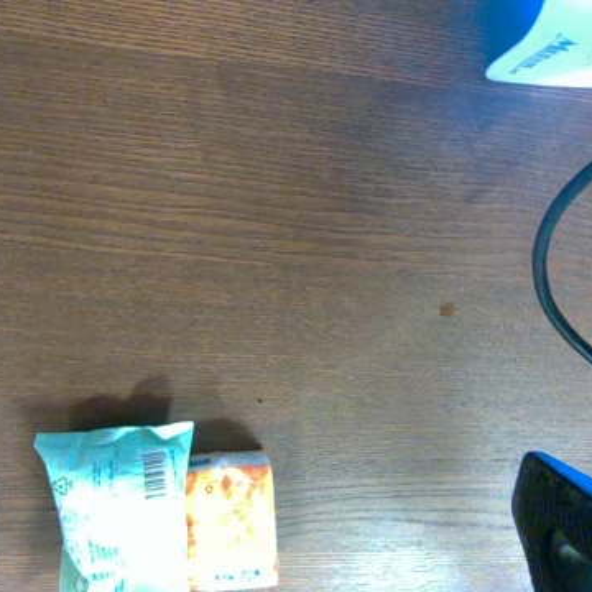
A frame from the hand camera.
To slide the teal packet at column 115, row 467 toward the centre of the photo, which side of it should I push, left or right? left
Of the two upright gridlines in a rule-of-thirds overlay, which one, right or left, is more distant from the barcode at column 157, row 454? right
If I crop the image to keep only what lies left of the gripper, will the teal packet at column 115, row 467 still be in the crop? yes
